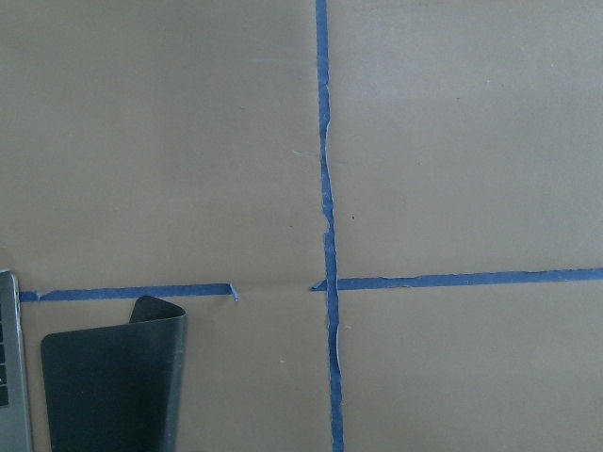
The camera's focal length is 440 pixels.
Question: How much distance separates the camera from the spot at pixel (485, 56), in m? Digits only.
Answer: 0.38

Question: How much distance separates the camera from the spot at pixel (159, 23), in m? Digits only.
Answer: 0.40

Question: How much distance separates the camera from the spot at pixel (470, 248), in m? Digits only.
Answer: 0.37

Question: How much distance separates the camera from the spot at pixel (112, 400), in m? Digits only.
Answer: 0.38

